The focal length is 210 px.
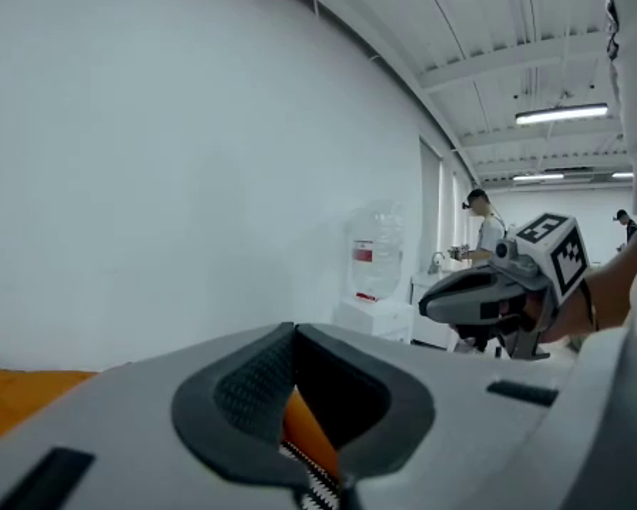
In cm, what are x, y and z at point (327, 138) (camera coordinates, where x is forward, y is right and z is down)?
(114.0, 6.1, -67.8)

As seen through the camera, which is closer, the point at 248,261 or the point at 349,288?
the point at 248,261

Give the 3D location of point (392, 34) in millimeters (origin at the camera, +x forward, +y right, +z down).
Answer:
(1297, 748, -1945)

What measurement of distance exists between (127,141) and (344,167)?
113.7cm

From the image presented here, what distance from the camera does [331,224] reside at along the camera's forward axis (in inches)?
48.16

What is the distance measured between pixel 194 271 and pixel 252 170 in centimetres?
48.5

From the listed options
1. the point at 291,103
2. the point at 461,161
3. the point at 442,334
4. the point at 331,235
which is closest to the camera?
the point at 291,103

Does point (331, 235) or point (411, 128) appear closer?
point (331, 235)

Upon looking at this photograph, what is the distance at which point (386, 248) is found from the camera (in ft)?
3.44

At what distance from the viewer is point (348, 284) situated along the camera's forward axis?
1.34 m

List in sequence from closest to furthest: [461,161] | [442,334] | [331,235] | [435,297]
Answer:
[435,297] < [331,235] < [442,334] < [461,161]

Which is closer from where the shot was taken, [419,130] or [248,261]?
[248,261]

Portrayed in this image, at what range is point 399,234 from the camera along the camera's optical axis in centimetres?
106.2

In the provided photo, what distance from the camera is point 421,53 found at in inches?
58.83

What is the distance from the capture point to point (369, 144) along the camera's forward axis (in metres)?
1.46

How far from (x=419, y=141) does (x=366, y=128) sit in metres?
1.30

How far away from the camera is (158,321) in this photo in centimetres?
64.6

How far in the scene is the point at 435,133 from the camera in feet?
8.94

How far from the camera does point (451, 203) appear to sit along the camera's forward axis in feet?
11.06

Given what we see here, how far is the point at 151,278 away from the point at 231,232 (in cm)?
34.6

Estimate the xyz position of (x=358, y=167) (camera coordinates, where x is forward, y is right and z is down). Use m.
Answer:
(1.373, 0.282, -0.590)

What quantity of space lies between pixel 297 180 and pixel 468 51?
2.32 meters

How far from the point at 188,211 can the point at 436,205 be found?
302.3 centimetres
